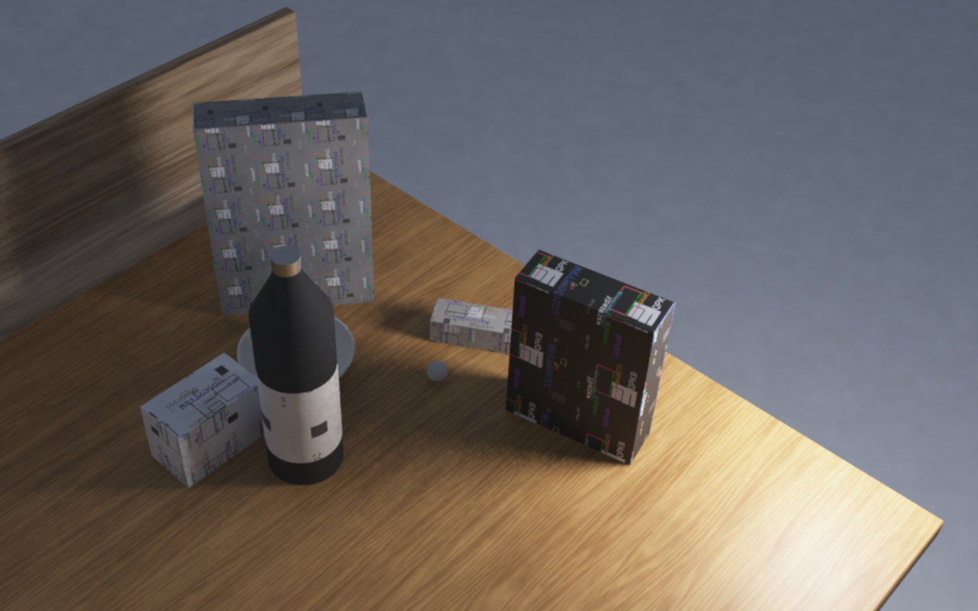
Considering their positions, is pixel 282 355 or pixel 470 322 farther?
pixel 470 322

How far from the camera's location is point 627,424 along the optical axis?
1386mm

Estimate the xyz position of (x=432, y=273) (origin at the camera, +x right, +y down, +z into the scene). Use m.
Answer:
(-0.078, -0.045, 1.662)

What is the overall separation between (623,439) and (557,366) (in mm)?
117

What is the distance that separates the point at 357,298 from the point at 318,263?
0.082 m

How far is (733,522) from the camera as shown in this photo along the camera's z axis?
4.506 feet

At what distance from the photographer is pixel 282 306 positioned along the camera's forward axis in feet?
4.000

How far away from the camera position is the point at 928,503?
2.271 meters

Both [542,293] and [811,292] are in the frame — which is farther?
[811,292]

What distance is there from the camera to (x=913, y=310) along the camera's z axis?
2.660 m

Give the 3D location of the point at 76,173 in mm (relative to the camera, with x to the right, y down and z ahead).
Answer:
(-548, -175, 1609)

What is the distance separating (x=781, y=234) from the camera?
9.304 feet

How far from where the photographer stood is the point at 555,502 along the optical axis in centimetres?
138.5

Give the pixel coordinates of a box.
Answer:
(287, 192)

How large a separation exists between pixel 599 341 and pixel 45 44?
8.225ft

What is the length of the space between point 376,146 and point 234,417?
1731 mm

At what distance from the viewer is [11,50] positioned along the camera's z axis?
10.782ft

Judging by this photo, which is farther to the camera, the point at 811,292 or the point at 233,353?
the point at 811,292
